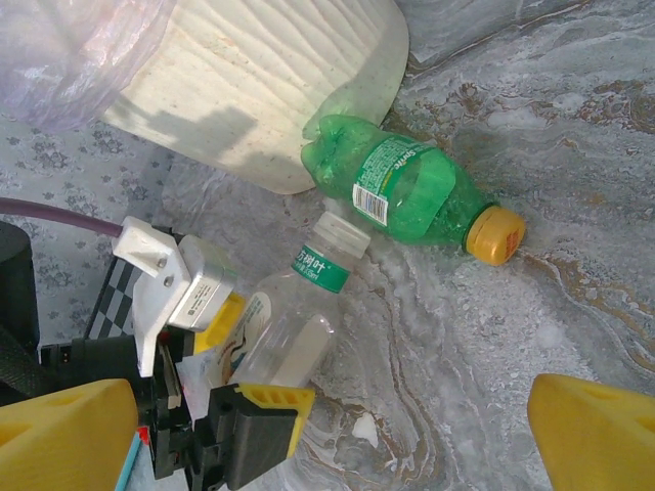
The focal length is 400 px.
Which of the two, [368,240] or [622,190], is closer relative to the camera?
[622,190]

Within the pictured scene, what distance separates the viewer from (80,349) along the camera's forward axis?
0.224 meters

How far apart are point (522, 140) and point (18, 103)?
301mm

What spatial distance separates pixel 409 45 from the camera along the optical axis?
345 millimetres

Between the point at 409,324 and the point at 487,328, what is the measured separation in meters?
0.051

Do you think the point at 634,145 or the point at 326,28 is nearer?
the point at 634,145

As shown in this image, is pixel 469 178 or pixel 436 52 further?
pixel 436 52

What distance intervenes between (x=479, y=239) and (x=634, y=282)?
7.0 centimetres

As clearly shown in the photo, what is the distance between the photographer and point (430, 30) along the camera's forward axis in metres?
0.333

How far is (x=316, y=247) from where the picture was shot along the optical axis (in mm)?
274

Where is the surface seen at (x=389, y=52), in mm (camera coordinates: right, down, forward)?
(49, -156, 320)

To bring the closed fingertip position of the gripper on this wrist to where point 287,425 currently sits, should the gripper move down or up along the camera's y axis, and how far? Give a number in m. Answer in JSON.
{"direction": "down", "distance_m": 0.066}

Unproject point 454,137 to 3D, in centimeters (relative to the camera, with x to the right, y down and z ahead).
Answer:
(8.9, -7.6, 28.1)

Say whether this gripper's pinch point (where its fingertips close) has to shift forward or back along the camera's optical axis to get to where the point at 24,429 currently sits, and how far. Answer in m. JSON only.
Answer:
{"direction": "back", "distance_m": 0.024}

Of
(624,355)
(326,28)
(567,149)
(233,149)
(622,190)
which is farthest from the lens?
(233,149)

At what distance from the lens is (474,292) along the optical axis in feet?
0.772

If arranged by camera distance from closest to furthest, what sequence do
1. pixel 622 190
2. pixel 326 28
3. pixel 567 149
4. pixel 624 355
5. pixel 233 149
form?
pixel 624 355
pixel 622 190
pixel 567 149
pixel 326 28
pixel 233 149

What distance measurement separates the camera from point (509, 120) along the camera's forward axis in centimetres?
25.4

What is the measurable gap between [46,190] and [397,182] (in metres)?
0.596

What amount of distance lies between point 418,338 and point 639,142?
0.158 metres

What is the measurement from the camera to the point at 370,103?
32.2 centimetres

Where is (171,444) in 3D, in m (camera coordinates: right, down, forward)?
(-0.086, 0.109, 0.217)

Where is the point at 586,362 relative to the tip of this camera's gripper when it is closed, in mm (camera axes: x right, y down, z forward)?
(120, 19, 92)

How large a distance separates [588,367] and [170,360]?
219mm

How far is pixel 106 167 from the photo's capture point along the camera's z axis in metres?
0.652

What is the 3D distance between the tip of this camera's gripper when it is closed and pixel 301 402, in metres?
0.161

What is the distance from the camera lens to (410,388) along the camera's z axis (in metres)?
0.244
